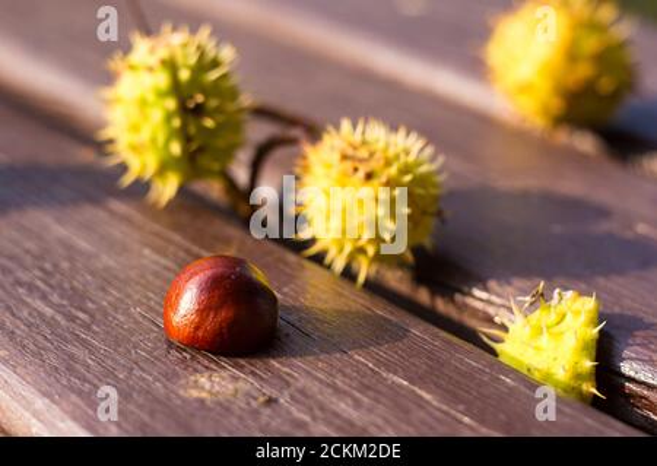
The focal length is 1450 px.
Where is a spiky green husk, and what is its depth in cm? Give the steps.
Location: (174, 110)
Edge pixels: (159, 205), (186, 29)
Span in pixels = √((186 - 159)² + (205 - 29)²) = 178 px
Actual span ≈ 5.5 cm
Distance = focal length × actual span / span in pixels = 1450 × 5.5 / 178 = 44.8 cm
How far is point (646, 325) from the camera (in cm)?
40.7
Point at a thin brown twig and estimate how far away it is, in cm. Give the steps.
Location: (285, 117)
Edge pixels: (251, 105), (319, 130)
Span in pixels = √((319 - 251)² + (130 - 105)²) = 72 px
Actual span ≈ 2.3 cm
Distance = focal length × actual span / span in pixels = 1450 × 2.3 / 72 = 46.3 cm
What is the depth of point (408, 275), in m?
0.440
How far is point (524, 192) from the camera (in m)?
0.496
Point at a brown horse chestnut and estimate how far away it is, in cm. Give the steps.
Location: (221, 307)
Edge pixels: (165, 301), (278, 313)
Span in pixels = √((278 - 165)² + (313 - 301)²) = 114 px
Actual span ≈ 2.9 cm
Distance = focal length × actual span / span in pixels = 1450 × 2.9 / 114 = 36.9 cm
